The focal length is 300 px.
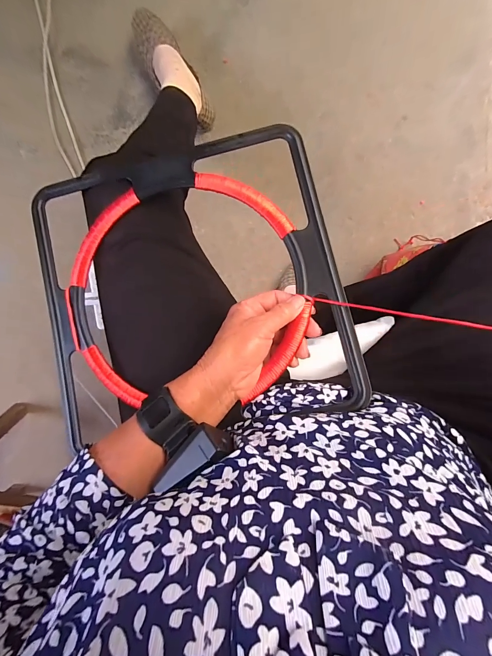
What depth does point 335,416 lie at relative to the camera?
25.9 centimetres

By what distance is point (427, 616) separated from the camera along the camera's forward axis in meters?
0.128

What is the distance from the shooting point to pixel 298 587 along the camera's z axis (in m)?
0.141

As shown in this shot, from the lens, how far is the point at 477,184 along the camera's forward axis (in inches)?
29.68

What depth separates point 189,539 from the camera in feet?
0.524

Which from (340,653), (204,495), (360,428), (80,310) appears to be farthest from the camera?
(80,310)

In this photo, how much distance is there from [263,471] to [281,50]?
0.944 meters

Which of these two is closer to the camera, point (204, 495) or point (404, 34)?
point (204, 495)

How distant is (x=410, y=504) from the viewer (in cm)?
17.6

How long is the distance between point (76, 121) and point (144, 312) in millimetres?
650

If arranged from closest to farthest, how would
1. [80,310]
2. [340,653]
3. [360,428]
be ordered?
[340,653] < [360,428] < [80,310]

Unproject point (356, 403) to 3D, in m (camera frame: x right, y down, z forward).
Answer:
(0.106, 0.073, 0.288)

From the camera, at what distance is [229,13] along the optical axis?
699 mm

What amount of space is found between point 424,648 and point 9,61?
1.277 m

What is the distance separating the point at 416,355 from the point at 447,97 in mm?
731

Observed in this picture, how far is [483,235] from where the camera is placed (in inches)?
16.71

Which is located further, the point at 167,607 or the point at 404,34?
the point at 404,34

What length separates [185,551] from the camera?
6.08 inches

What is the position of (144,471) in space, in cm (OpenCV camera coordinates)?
(-8.8, 12.4, 26.0)

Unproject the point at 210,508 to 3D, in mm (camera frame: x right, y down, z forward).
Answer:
(-21, 107, 179)

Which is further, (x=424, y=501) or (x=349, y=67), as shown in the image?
(x=349, y=67)

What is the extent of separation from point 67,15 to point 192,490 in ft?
3.427

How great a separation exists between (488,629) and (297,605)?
0.254 ft
